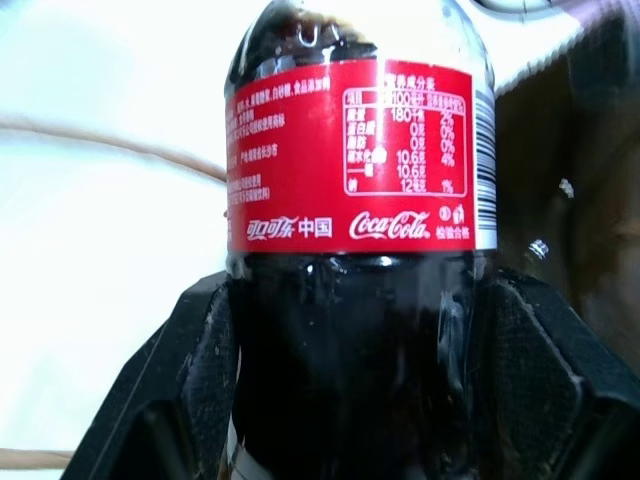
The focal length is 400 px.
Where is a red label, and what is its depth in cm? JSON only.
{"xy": [350, 154], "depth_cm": 6.9}
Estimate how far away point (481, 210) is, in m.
0.077
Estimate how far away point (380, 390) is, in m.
0.070
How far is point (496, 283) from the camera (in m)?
0.081
